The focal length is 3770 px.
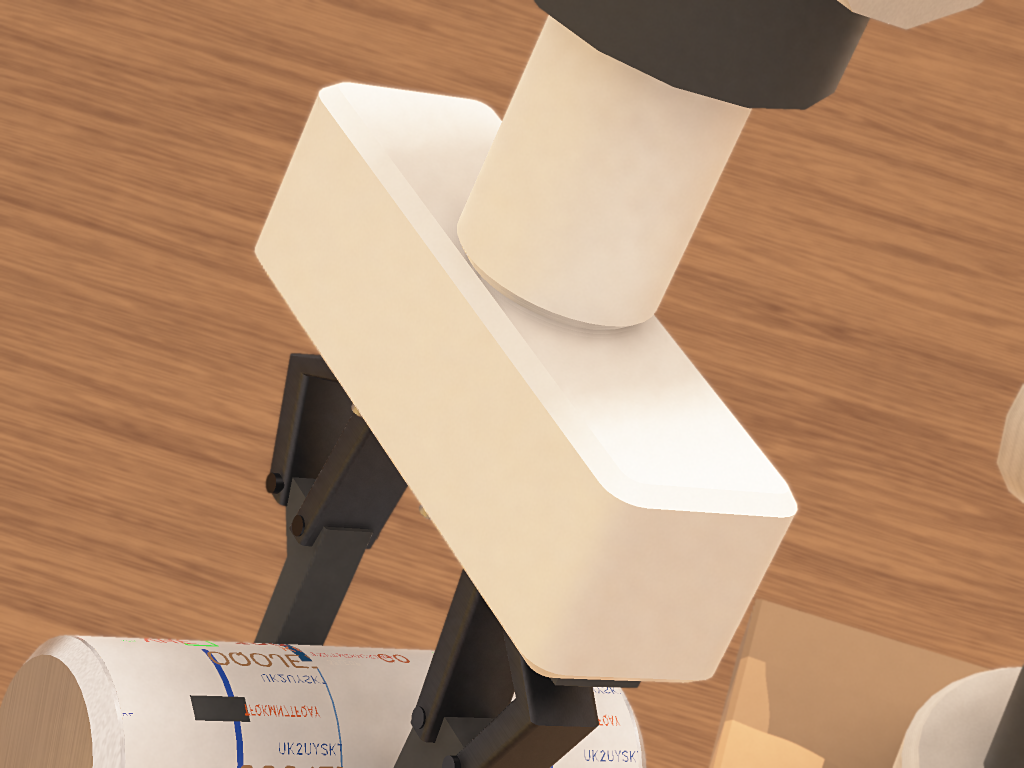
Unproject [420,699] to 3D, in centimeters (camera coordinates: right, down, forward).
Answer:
(-1.8, 6.3, 74.9)

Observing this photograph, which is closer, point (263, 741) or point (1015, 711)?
point (263, 741)

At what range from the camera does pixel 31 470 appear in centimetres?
210.6

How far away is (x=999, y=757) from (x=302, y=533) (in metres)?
0.37

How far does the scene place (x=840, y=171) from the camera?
251.4cm

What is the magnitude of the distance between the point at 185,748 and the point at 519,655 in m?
0.07

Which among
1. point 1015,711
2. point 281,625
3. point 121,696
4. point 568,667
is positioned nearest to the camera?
point 568,667

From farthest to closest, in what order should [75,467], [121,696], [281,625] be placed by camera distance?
[75,467] > [281,625] > [121,696]

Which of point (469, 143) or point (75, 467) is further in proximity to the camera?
point (75, 467)

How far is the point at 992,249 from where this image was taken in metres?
2.48

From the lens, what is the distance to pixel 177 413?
2171 mm

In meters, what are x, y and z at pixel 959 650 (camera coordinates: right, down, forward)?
(0.256, 0.152, 2.155)

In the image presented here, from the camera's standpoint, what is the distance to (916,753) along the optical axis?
1111 millimetres

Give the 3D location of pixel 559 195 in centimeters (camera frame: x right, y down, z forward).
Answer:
(0.9, -3.5, 70.7)

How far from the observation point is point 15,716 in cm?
76.7

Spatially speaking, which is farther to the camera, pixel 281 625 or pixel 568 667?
pixel 281 625

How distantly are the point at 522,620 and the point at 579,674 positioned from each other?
15 millimetres

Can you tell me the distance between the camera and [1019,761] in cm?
108.6

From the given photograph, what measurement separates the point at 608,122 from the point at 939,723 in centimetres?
46.2

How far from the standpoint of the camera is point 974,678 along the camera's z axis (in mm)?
1142

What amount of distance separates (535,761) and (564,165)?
11.8 cm

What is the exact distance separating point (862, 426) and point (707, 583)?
1612 mm

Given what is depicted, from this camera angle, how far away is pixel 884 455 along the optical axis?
2.28m
